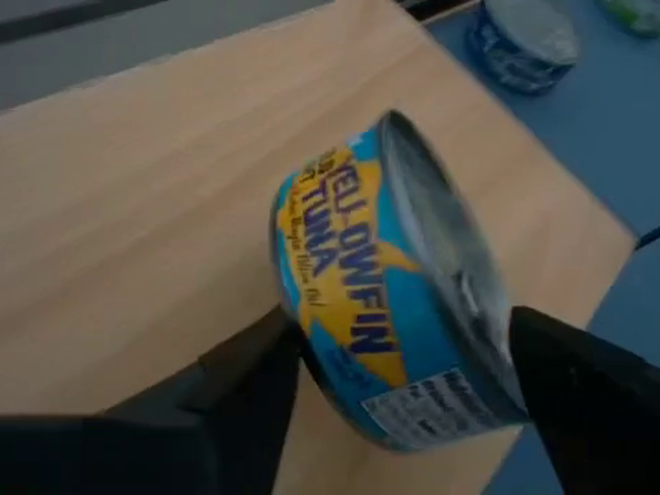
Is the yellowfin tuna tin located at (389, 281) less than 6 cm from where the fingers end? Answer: Yes
